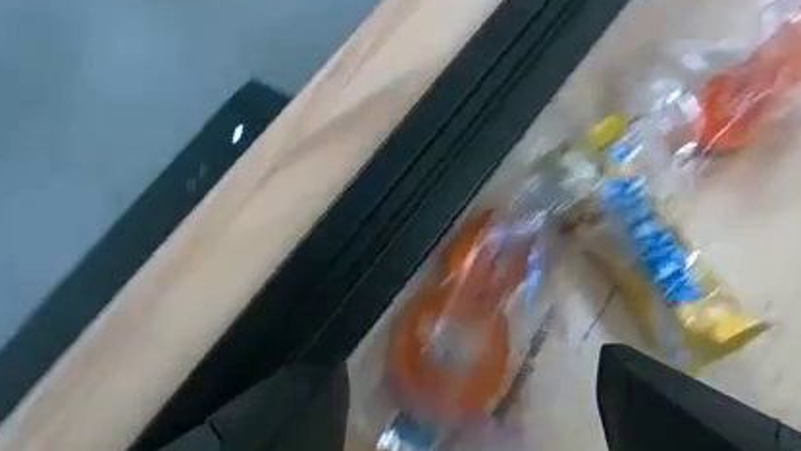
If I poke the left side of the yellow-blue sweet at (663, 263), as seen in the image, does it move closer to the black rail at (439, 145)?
no
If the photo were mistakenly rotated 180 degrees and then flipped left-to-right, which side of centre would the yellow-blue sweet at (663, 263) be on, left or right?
right
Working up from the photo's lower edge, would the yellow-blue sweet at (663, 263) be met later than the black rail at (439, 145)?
no
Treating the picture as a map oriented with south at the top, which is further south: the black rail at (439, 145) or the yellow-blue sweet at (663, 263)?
the black rail
